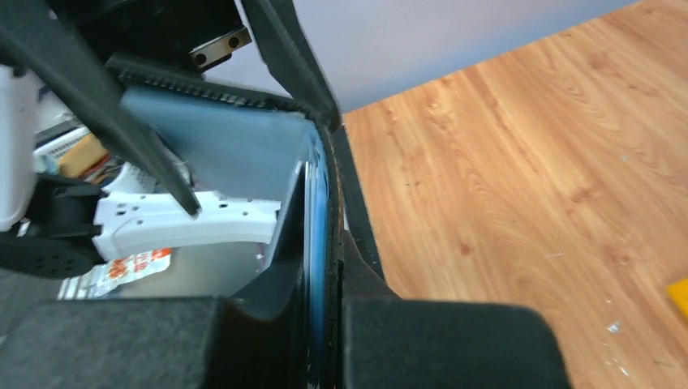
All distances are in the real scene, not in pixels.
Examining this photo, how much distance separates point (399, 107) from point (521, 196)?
277mm

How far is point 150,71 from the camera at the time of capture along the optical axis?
0.118 m

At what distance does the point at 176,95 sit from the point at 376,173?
48.4cm

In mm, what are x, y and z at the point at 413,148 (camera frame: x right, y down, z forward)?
(123, -74, 592)

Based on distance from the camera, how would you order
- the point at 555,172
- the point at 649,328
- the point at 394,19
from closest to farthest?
the point at 649,328, the point at 555,172, the point at 394,19

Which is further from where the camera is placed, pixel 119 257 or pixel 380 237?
pixel 380 237

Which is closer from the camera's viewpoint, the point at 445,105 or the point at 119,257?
the point at 119,257

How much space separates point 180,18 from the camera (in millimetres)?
161

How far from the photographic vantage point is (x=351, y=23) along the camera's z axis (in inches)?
22.86

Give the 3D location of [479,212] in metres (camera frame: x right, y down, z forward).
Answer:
(0.196, 0.028, 0.490)

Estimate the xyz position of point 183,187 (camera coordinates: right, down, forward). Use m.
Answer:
(-0.057, -0.002, 0.127)

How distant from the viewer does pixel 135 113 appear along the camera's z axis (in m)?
0.121

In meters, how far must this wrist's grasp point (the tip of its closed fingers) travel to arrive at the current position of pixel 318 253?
0.057

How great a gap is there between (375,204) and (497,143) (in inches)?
8.42

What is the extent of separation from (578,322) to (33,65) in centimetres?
49.0

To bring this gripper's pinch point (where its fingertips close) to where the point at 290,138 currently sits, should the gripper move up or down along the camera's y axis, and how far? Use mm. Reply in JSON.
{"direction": "up", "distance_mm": 37}

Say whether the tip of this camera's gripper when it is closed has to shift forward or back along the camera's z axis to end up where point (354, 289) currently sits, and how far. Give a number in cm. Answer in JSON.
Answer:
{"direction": "back", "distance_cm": 6.6}

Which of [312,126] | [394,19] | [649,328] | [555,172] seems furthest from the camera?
[394,19]

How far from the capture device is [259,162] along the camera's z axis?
0.129 metres

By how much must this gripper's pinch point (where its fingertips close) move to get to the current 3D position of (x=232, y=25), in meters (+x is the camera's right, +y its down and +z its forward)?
(-0.051, -0.107, 0.033)

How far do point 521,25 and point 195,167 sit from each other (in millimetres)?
690

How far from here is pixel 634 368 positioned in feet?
1.141

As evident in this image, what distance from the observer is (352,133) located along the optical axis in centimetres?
65.8

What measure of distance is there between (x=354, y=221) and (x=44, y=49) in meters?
0.469

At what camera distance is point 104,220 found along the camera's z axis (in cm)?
35.9

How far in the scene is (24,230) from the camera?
32.8 cm
